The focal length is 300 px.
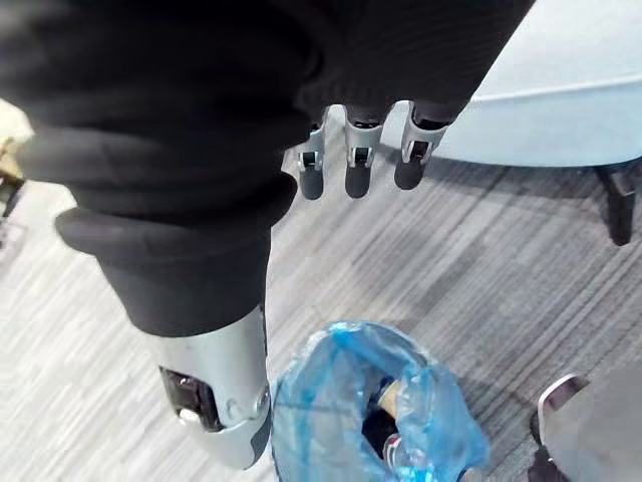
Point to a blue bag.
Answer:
(351,408)

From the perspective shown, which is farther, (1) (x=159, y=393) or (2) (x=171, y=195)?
(1) (x=159, y=393)

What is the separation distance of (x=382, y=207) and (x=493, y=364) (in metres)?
0.39

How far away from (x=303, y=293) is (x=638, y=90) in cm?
62.5

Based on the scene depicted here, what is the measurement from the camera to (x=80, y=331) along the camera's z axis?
1173 millimetres

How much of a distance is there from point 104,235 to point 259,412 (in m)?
0.05

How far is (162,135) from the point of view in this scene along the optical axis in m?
0.04

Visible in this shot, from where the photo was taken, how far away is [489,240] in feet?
1.84

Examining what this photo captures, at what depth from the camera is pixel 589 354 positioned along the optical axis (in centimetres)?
42.8

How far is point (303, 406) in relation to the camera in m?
0.43

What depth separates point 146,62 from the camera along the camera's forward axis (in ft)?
0.11

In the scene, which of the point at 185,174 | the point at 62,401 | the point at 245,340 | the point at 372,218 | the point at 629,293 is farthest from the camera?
the point at 62,401

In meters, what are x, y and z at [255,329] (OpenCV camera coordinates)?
(-0.013, 0.017, 0.068)

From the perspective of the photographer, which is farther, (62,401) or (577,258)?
(62,401)

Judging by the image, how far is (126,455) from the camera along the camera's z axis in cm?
81.9

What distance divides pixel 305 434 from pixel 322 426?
27 mm

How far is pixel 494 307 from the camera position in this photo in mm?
514

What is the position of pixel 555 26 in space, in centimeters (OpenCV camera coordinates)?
(19.5, -18.2, 24.1)
